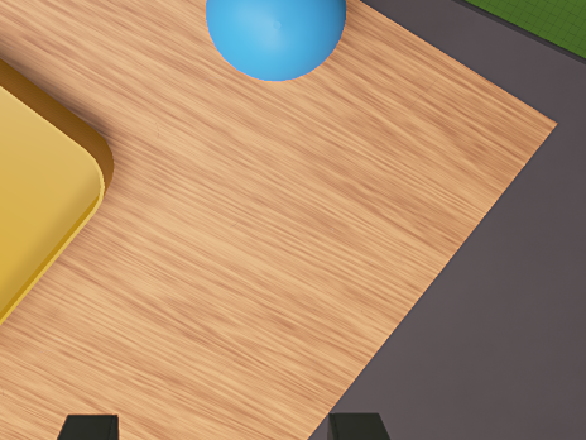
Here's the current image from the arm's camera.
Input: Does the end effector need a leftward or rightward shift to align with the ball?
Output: right
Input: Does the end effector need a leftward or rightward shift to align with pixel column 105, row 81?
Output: left
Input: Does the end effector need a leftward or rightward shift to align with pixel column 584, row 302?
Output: right
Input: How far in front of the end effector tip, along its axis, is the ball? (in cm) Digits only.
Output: 26.2
